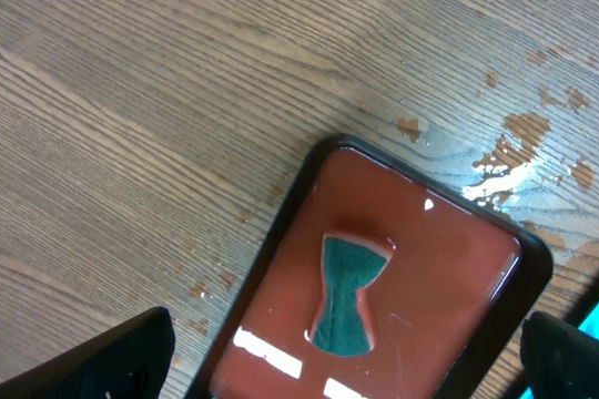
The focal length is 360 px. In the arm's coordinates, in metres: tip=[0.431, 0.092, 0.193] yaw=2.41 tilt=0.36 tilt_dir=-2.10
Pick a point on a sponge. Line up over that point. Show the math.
Sponge: pixel (355, 256)
Going straight down, the gripper lands at: (366, 218)
Offset right in the picture ≈ -0.007 m
Offset up in the picture ≈ -0.024 m
Picture right, in the arm's axes = (cos(yaw), sin(yaw)) = (cos(2.41), sin(2.41)) = (-0.744, 0.668)
Picture up, in the arm's axes = (-sin(yaw), cos(yaw)) = (-0.668, -0.744)
Move = offset right × picture right + offset up × picture up = -0.007 × (-0.744, 0.668) + (-0.024) × (-0.668, -0.744) = (0.021, 0.013) m
Goal = tip + move = (0.431, 0.092) + (0.021, 0.013) = (0.452, 0.105) m
Length of the move = √(0.021² + 0.013²) = 0.025 m
Lined up before moving (within 0.02 m)? 0.025 ≥ 0.02, so no
